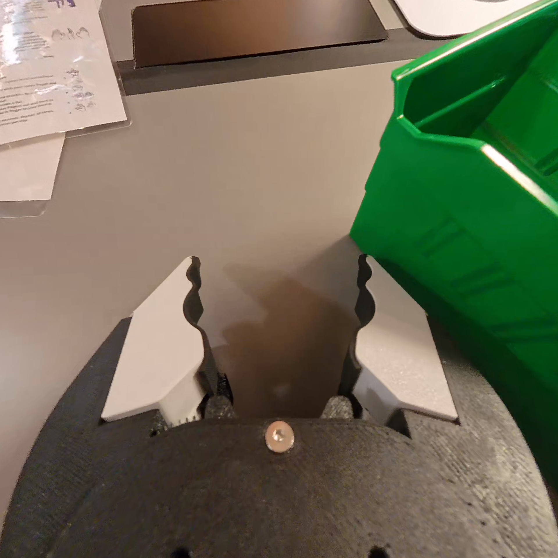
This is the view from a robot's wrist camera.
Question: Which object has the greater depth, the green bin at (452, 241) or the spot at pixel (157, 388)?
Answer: green bin at (452, 241)

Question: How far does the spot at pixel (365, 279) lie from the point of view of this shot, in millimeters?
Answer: 115

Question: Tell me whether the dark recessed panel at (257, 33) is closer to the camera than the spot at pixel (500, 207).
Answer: no

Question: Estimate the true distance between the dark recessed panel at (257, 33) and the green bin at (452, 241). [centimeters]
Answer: 29

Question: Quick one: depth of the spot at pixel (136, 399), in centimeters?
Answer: 6

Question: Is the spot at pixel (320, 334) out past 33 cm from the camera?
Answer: no

